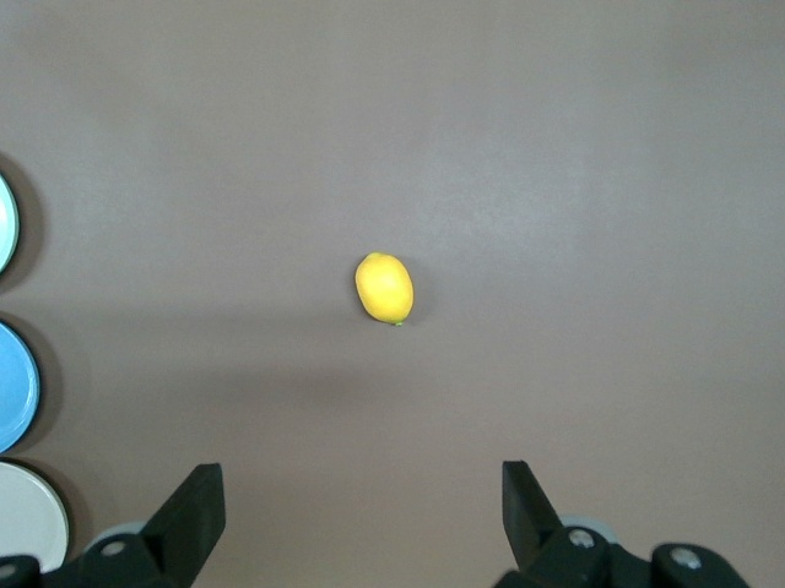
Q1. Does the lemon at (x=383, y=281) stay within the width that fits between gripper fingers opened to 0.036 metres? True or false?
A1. false

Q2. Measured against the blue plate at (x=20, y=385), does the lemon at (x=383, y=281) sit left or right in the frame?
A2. right

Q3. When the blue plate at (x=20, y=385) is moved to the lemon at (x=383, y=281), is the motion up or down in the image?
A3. up

